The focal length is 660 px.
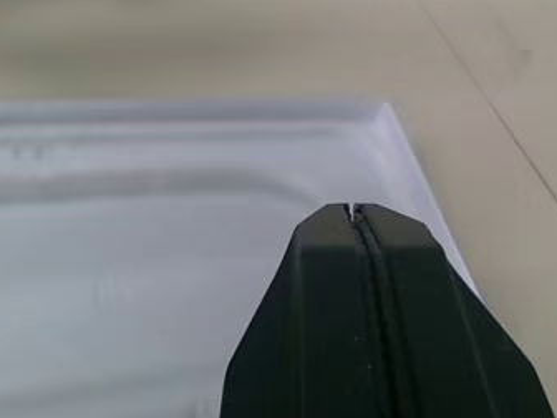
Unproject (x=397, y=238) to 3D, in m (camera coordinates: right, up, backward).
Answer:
(0.014, -0.003, -0.078)

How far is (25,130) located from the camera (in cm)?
17.8

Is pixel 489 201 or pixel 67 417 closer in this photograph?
pixel 67 417

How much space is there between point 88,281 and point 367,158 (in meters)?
0.10

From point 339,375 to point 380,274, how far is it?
0.048ft

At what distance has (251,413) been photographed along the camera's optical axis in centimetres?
6.2

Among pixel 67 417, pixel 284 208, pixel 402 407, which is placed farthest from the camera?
pixel 284 208

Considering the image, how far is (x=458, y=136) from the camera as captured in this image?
0.773 ft

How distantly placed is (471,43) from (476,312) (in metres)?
0.23

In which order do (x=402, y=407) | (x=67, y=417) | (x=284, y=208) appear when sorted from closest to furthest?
(x=402, y=407) < (x=67, y=417) < (x=284, y=208)

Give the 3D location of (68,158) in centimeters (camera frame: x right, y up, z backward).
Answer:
(-5.6, 1.4, -17.7)

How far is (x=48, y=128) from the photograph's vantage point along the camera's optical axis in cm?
18.0

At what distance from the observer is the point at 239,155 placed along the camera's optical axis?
19.7cm

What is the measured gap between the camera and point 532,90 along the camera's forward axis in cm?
26.5

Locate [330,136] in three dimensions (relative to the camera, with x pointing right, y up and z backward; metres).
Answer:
(0.017, 0.024, -0.216)

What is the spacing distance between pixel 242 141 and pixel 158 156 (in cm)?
2.8

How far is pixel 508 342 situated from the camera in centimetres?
6.8

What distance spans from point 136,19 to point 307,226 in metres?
0.17

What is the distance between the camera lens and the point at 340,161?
8.20 inches

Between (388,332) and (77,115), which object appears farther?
(77,115)

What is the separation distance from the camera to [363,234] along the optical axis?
0.08 meters

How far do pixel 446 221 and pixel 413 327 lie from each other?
14.8 cm

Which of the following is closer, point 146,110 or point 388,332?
point 388,332
